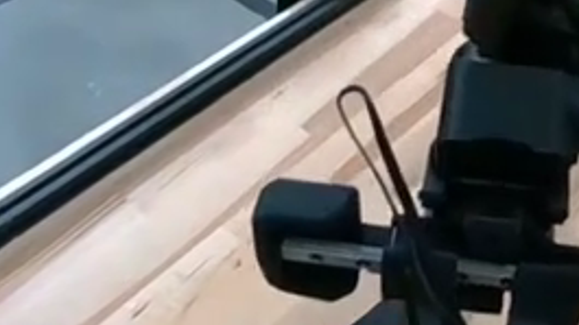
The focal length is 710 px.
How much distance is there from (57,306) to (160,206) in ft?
0.336

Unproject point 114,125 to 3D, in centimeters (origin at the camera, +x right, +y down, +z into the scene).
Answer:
(-13.2, -2.7, 59.6)

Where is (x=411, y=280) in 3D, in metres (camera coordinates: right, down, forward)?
(0.047, 0.045, 0.267)

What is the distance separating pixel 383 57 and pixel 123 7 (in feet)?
5.073

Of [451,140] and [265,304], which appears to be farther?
[265,304]

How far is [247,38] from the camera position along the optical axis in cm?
67.1

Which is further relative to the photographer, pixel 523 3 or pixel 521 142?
pixel 523 3

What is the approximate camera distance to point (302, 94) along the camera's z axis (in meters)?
0.647

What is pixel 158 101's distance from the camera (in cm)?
61.4

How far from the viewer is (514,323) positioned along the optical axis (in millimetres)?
253

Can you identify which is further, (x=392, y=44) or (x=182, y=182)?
(x=392, y=44)

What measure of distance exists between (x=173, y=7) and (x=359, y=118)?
1575 millimetres

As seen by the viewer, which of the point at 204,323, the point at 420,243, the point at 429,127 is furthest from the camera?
the point at 429,127

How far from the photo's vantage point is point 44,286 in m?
0.518

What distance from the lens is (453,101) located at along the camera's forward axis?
0.823 feet

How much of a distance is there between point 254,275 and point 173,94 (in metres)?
0.181

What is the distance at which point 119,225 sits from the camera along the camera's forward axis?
0.551 metres

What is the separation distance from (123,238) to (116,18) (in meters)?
1.616

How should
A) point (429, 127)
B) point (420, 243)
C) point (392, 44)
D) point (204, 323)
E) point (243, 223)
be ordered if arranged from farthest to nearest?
point (392, 44)
point (429, 127)
point (243, 223)
point (204, 323)
point (420, 243)

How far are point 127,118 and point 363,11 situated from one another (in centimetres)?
26.4

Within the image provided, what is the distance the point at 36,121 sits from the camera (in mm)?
1807

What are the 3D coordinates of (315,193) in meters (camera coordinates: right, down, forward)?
(0.011, 0.012, 0.287)

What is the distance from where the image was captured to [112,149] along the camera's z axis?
580 millimetres
